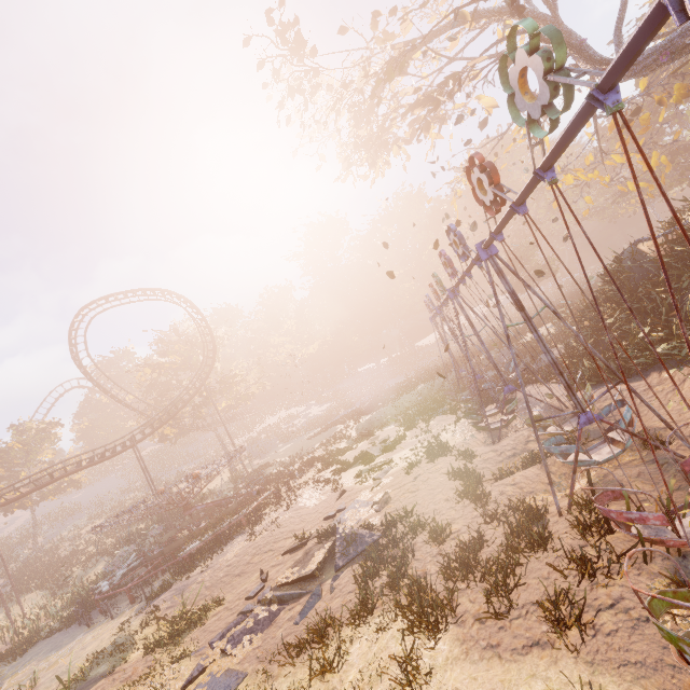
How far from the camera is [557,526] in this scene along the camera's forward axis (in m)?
7.38

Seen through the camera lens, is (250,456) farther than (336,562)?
Yes

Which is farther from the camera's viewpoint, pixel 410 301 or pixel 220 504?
pixel 410 301

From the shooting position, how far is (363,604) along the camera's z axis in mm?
8094

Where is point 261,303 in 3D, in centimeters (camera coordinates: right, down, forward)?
(-1842, -915, 7606)

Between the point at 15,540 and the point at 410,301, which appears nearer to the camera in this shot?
the point at 15,540

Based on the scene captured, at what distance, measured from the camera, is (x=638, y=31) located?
259cm

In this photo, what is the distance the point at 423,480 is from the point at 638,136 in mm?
49445

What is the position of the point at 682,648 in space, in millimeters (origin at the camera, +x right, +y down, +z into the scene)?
(3345, 3003, 3414)

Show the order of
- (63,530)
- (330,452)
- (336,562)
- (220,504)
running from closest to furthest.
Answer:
(336,562), (220,504), (330,452), (63,530)

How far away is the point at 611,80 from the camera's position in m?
3.00

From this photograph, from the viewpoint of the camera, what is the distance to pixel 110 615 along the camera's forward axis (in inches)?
651

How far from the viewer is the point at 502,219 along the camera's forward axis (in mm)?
6273

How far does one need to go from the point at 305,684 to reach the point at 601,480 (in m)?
8.01

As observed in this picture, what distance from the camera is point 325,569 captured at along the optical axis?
10812 mm

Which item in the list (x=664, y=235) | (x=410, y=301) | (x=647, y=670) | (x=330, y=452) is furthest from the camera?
(x=410, y=301)

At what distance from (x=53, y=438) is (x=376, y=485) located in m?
47.5

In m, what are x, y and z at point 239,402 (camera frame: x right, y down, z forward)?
(-14.87, 8.16, 48.81)

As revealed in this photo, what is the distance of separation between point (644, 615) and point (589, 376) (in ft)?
37.9

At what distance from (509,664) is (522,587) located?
1.50m

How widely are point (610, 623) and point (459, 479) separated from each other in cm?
694

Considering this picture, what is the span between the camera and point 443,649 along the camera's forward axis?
19.6ft

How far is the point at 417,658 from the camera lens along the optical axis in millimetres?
5922
